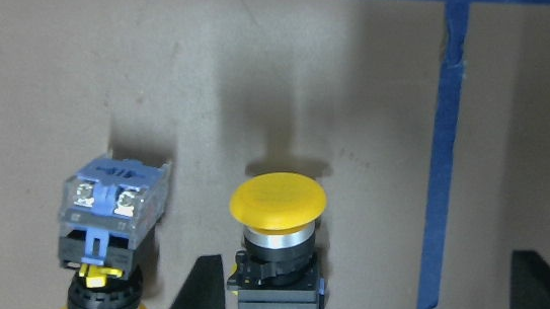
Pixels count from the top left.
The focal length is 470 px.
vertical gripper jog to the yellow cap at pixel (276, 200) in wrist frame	1.2 centimetres up
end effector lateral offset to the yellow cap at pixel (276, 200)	3.3 centimetres left
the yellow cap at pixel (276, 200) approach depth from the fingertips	2.9 centimetres
